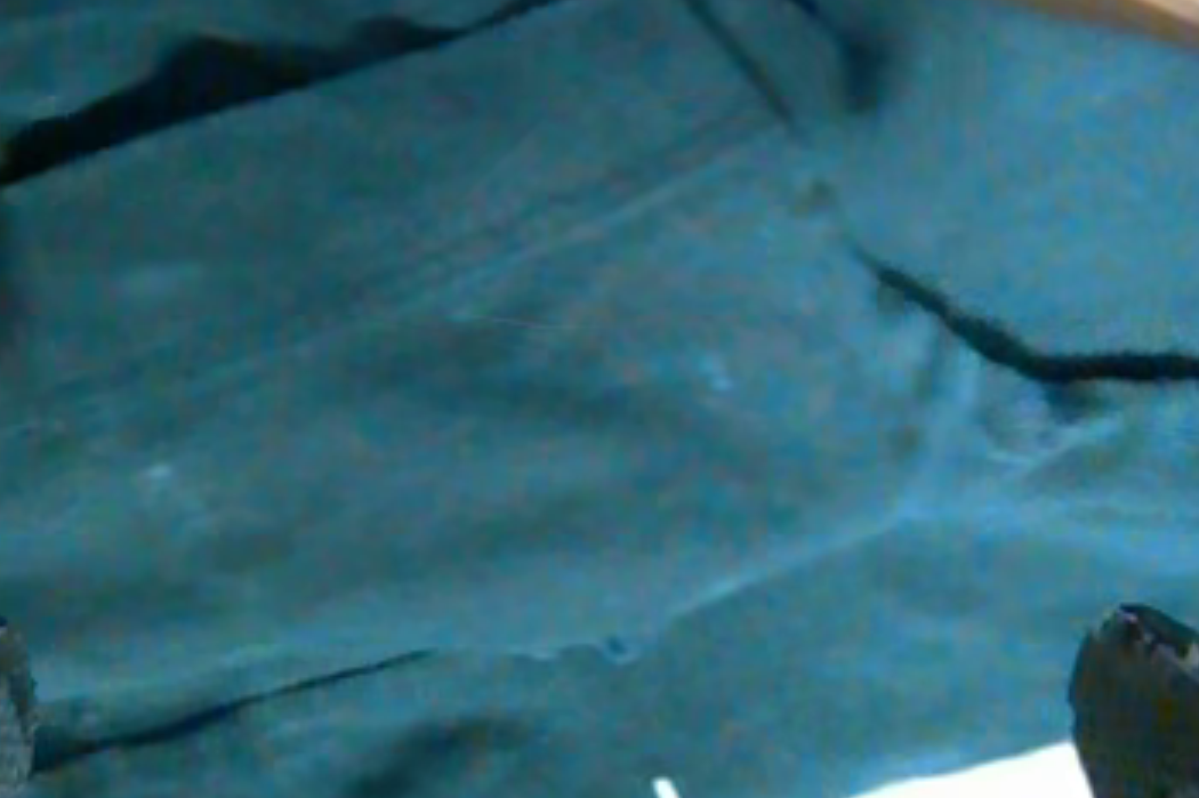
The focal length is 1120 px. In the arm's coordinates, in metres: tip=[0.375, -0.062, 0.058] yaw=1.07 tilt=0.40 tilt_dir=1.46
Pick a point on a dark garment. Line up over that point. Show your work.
Dark garment: pixel (553, 344)
Spot straight below the gripper: (416, 448)
Gap right in the picture ~ 0.017 m
Gap up in the picture ~ 0.012 m
Picture right, in the arm's axes = (cos(yaw), sin(yaw)) = (cos(1.07), sin(1.07)) = (0.480, 0.877)
Picture up, in the arm's axes = (-sin(yaw), cos(yaw)) = (-0.877, 0.480)
Move = gap right * picture right + gap up * picture up = 0.017 * (0.480, 0.877) + 0.012 * (-0.877, 0.480) = (-0.002, 0.021) m
New position = tip + move = (0.375, -0.062) + (-0.002, 0.021) = (0.373, -0.041) m
Distance to move = sqrt((-0.002)**2 + 0.021**2) = 0.021 m
Lined up before the move (within 0.02 m)? 0.021 >= 0.02, so no
